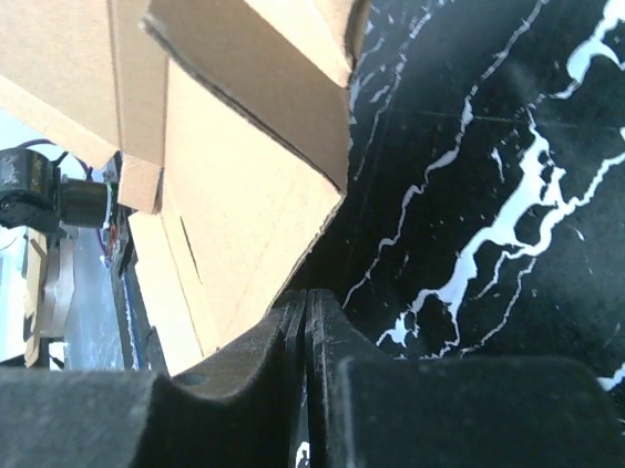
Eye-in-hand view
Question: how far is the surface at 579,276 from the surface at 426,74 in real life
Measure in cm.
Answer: 9.5 cm

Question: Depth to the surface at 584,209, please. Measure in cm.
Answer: 11.7 cm

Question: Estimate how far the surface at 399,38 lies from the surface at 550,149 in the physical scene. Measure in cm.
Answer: 8.7 cm

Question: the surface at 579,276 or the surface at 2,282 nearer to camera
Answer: the surface at 579,276

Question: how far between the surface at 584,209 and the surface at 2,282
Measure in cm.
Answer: 307.7 cm

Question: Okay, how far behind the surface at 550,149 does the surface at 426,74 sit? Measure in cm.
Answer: 4.2 cm

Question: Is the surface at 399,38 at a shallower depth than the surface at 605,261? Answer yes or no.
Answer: no

